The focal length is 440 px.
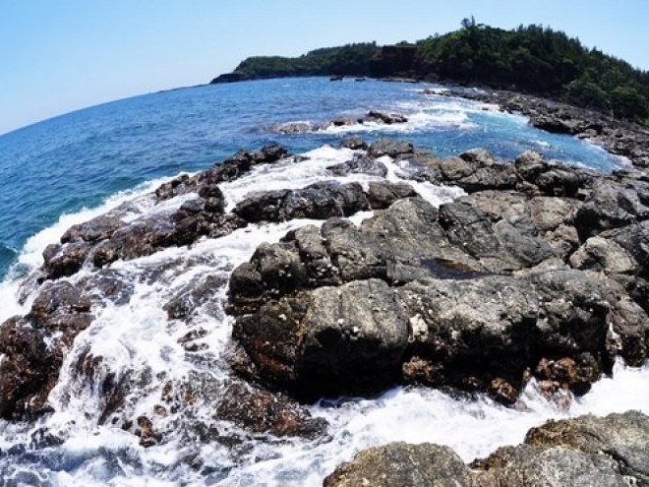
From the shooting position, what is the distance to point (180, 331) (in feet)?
50.3

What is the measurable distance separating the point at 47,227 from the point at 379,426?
88.7ft

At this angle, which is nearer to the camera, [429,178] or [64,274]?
[64,274]

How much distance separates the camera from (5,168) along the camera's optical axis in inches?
2372

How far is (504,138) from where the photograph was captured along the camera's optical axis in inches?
1923

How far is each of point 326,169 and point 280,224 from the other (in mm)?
8864

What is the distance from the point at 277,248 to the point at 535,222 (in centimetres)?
1408

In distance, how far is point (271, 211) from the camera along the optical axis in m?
23.0

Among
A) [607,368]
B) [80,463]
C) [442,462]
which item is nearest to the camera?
[442,462]

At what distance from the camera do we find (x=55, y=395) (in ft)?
45.8

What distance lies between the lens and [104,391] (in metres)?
13.7

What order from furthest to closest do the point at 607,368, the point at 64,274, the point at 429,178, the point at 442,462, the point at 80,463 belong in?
the point at 429,178
the point at 64,274
the point at 607,368
the point at 80,463
the point at 442,462

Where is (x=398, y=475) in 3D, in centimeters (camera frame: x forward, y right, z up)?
(854, 145, -454)

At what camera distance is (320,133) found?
45.3 metres

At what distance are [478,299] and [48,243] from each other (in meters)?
24.7

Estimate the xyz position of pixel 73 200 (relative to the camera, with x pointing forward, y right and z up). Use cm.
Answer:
(3323, -1934, 335)

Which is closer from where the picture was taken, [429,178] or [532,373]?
[532,373]

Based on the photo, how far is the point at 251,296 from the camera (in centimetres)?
1561

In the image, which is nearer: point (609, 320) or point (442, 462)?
point (442, 462)

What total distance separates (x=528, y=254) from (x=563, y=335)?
16.4ft

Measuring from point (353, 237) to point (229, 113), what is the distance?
57.9m

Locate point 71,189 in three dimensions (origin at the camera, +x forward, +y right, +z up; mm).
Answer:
(36237, -21259, 4555)

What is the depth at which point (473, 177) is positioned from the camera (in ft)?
89.4
